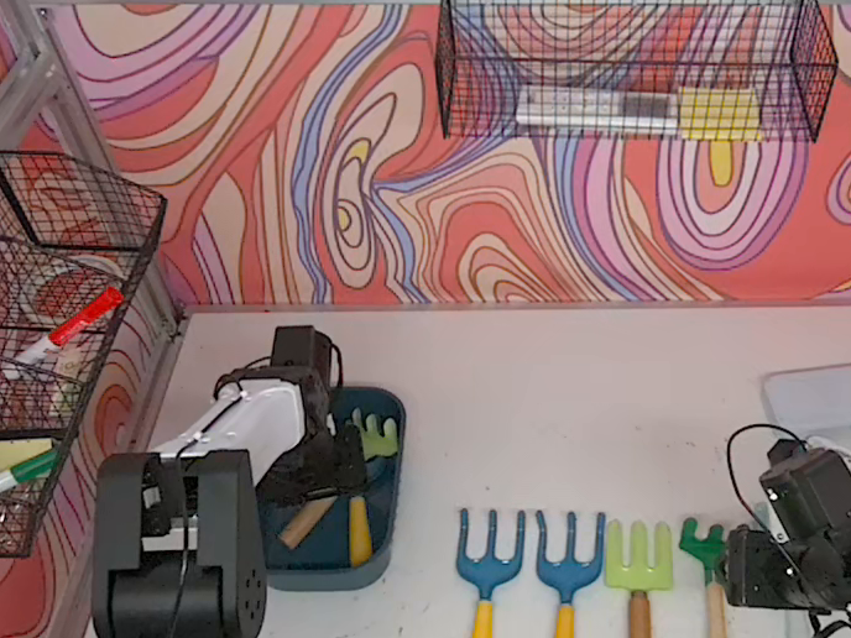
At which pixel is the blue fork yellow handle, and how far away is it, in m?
(567, 574), 0.974 m
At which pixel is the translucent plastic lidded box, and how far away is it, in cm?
(841, 396), 110.6 cm
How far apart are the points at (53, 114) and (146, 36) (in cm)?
13.9
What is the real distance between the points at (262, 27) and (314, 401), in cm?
44.0
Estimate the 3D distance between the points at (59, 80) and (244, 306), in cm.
37.5
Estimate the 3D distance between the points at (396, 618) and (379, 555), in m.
0.07
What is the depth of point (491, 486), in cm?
105.6
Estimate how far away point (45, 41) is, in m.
0.94
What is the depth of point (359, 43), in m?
0.99
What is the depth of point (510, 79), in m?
1.02
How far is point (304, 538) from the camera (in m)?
1.00
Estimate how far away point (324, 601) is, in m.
0.96
